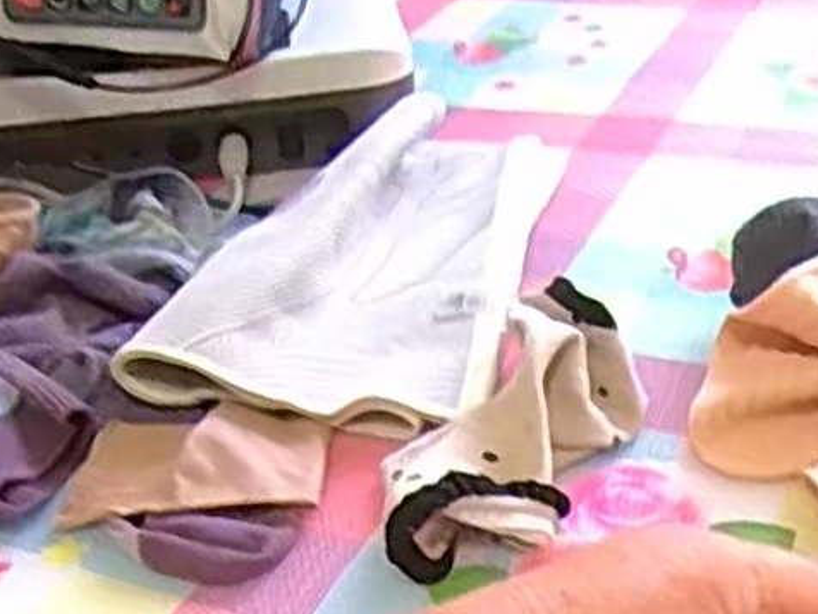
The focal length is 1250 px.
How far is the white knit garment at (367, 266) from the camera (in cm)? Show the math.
Edge pixels: (196, 404), (525, 137)
True span ≈ 21.8 cm
Span in pixels = √((525 − 196)² + (404 − 137)²) = 424 px
Distance from the camera = focal length × true span / span in pixels = 1250 × 21.8 / 424 = 64.3 cm
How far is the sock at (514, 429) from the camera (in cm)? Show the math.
Edge pixels: (614, 321), (404, 576)
True span ≈ 13.1 cm
Span in pixels = √((614 − 404)² + (576 − 321)²) = 330 px
Distance from the camera = focal length × true span / span in pixels = 1250 × 13.1 / 330 = 49.6 cm
